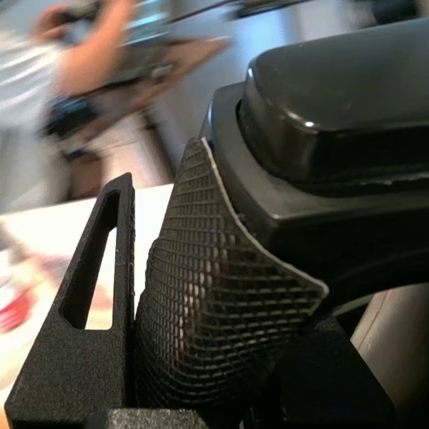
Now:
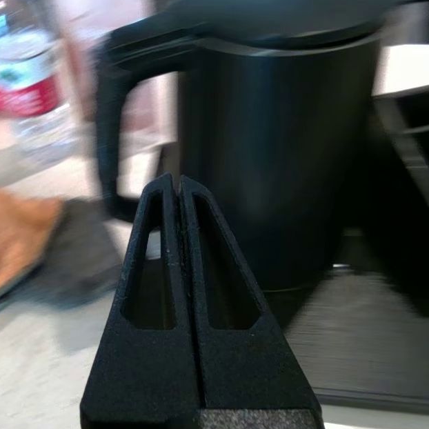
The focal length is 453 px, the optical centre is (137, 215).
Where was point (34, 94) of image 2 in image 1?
[8, 310]
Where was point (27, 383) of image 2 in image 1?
out of view
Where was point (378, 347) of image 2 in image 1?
out of view
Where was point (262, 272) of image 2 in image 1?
out of view
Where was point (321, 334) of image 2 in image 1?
out of view
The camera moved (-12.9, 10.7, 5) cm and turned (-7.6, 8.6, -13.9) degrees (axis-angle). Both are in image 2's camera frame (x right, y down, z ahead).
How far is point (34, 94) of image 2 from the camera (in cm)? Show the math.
Match in image 1: (8, 310)
Lens distortion: small
With the camera's turn undone = (8, 310) rotated by (7.6, -8.6, 13.9) degrees = (-79, 209)
Disparity in y = 209 − 94 = 115 px
Pixels from centre = 209 − 215 = -6 px
Depth = (focal length × move down − pixels from centre × move ahead) ÷ disparity = (453 × 10.7 − (-6) × 5) ÷ 115 = (4847.1 − (-30)) ÷ 115 = 4877.1 ÷ 115 = 42.4 cm
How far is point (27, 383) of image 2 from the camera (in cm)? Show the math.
Match in image 1: out of view, so can't triangulate
Depth ≈ 30.1 cm
